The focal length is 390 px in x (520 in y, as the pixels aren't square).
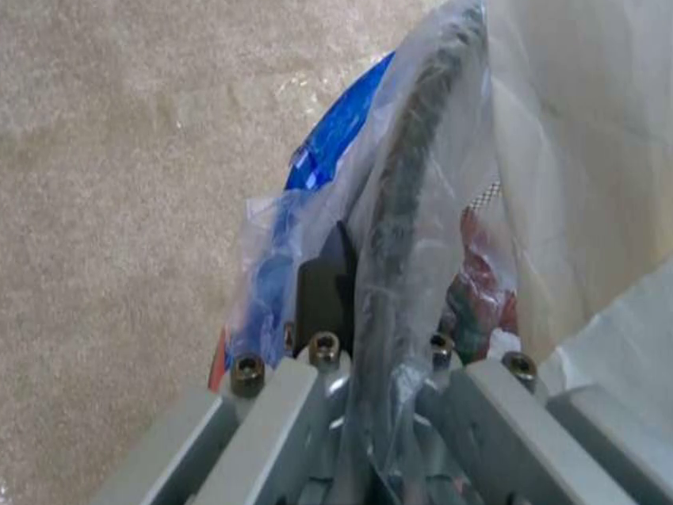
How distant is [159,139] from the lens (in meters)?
0.56

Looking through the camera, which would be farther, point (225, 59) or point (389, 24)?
point (389, 24)

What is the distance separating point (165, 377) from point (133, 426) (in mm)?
54

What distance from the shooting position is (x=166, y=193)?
0.55 metres

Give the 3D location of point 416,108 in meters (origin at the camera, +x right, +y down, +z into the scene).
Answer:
(0.025, -0.034, 0.123)

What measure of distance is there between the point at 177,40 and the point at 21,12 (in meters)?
0.21

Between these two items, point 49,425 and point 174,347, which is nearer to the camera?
point 49,425

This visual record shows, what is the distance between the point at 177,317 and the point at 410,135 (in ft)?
1.52

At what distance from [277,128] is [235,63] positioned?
116 mm

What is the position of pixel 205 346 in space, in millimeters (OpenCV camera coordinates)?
(-176, 94, 513)

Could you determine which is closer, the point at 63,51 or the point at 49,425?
the point at 49,425

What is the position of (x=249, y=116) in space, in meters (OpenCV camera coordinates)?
(-0.151, -0.177, 0.667)

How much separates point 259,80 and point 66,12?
0.985 ft

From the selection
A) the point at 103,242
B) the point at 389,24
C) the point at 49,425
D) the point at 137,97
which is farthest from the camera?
the point at 389,24

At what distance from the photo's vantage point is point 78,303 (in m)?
0.45

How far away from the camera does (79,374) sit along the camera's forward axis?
1.424 ft

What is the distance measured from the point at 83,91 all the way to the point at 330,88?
1.427ft

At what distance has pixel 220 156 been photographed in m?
0.61

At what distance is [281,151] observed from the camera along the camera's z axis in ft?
2.23

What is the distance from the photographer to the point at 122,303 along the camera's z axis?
47.6cm

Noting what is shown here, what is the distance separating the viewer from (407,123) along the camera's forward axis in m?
0.12

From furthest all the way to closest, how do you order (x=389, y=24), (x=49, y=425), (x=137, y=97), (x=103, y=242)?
1. (x=389, y=24)
2. (x=137, y=97)
3. (x=103, y=242)
4. (x=49, y=425)

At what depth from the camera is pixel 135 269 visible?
0.49 meters
